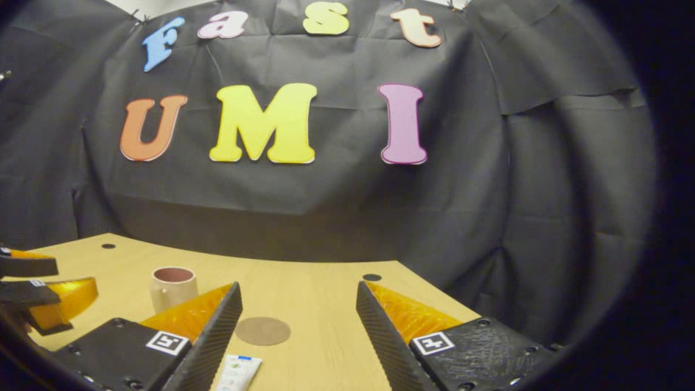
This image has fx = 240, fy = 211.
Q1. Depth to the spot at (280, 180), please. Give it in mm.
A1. 720 millimeters.

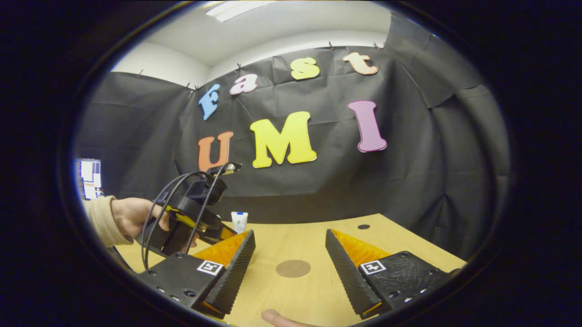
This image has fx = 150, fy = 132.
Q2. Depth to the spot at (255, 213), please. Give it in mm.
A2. 749 millimeters.

